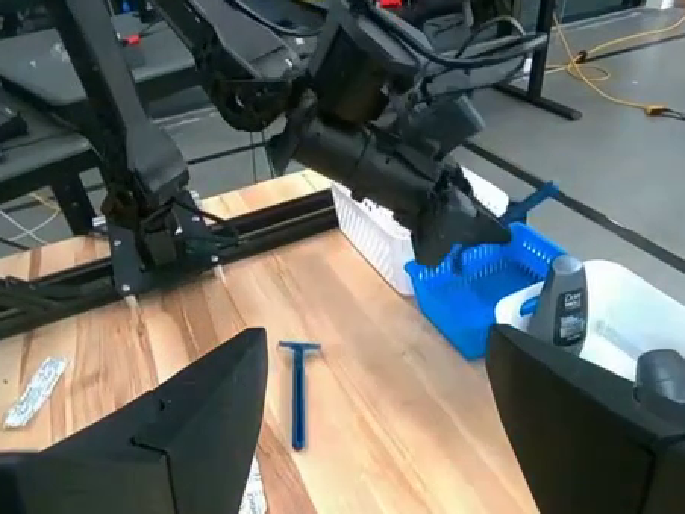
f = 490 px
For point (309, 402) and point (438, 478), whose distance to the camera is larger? point (309, 402)
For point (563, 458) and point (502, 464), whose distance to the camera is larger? point (502, 464)
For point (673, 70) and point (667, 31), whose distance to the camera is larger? point (667, 31)
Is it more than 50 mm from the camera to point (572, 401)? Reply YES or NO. YES
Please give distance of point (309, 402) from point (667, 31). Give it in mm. around 5192 mm
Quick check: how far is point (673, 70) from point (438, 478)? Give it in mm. around 4133 mm
